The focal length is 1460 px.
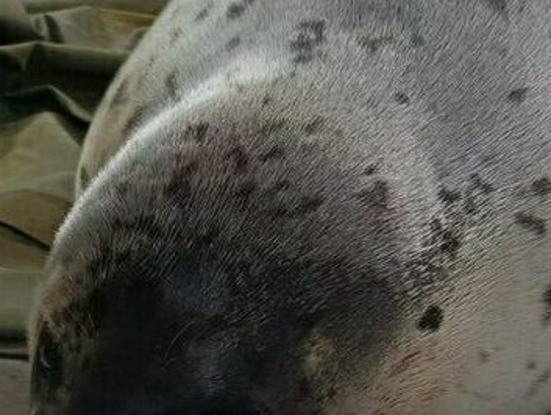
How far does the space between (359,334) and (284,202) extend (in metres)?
0.13

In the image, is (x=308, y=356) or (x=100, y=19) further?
(x=100, y=19)

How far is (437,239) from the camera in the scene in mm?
1358

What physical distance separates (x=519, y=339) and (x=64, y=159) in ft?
3.43

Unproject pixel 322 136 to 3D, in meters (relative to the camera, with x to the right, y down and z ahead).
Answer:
(0.04, -0.07, 1.35)

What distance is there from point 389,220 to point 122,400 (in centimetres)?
30

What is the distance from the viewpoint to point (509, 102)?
1520 millimetres

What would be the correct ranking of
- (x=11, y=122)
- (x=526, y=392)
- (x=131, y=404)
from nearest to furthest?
(x=131, y=404) < (x=526, y=392) < (x=11, y=122)

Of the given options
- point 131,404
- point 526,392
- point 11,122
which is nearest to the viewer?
point 131,404

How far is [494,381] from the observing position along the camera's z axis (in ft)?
4.78

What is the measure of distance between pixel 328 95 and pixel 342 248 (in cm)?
20

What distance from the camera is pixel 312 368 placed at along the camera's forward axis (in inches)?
48.6

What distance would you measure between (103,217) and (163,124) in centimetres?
16

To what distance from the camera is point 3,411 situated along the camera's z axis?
1.65 meters

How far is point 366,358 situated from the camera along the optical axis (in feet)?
4.20

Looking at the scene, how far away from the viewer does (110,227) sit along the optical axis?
1272 millimetres

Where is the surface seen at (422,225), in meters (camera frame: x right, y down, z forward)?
(0.14, 0.02, 1.35)

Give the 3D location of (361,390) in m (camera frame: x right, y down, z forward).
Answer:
(0.08, 0.16, 1.28)

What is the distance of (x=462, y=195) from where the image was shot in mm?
1412

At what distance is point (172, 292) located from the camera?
1205 mm

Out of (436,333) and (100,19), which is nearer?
(436,333)

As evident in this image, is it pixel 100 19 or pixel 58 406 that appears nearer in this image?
pixel 58 406

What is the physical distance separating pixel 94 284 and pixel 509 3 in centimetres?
63
